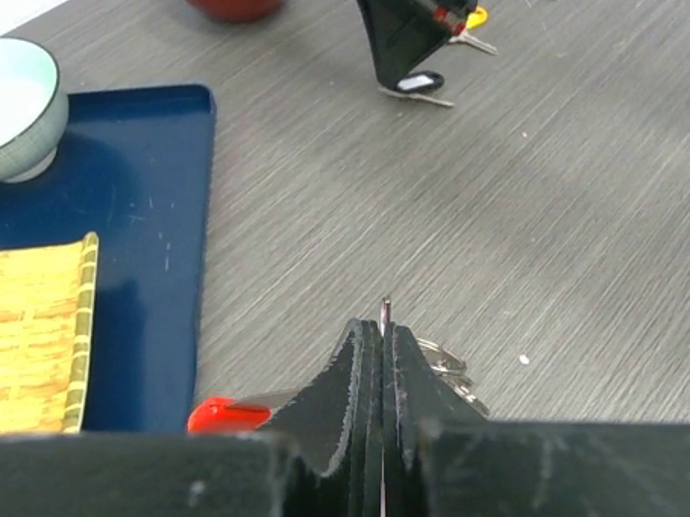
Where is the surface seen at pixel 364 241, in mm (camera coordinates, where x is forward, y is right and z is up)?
(373, 13, 10)

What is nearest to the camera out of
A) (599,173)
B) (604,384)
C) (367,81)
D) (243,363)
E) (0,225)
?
(604,384)

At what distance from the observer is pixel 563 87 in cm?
43.3

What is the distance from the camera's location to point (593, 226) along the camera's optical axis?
363 mm

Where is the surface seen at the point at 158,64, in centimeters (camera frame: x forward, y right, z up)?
(49.0, -14.9, 15.6)

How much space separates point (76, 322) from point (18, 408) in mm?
53

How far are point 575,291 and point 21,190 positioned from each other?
37.3cm

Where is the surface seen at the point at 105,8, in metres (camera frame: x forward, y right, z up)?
(0.540, -0.209, 0.220)

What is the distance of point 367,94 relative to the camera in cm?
44.8

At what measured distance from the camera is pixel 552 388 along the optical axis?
12.12 inches

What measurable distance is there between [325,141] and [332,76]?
0.069 meters

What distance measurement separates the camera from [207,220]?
0.391 meters

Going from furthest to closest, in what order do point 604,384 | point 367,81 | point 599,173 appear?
point 367,81, point 599,173, point 604,384

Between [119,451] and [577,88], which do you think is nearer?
[119,451]

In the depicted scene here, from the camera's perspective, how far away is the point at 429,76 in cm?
43.8

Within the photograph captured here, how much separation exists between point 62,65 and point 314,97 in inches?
8.41

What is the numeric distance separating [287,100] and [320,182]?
0.086m

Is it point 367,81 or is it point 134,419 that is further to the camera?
point 367,81

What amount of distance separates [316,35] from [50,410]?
0.341m

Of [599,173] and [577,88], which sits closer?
[599,173]

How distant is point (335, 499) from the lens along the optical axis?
4.7 cm

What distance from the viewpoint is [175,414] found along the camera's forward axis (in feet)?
1.055

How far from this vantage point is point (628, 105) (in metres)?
0.417
